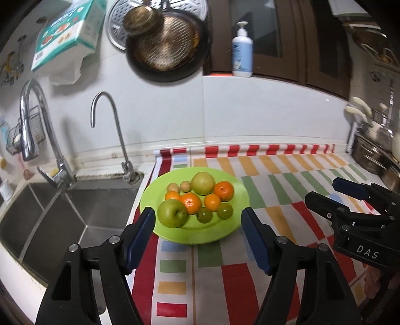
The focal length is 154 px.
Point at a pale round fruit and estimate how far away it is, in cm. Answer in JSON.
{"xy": [202, 183], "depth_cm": 30.9}
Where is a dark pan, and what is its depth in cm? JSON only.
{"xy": [167, 50], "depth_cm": 28.4}
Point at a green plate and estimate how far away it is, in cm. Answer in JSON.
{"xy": [225, 224], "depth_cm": 24.9}
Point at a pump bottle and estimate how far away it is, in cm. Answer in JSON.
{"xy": [241, 52], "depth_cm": 33.1}
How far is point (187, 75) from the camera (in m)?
0.356
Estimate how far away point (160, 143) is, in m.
0.471
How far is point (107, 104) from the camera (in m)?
0.384
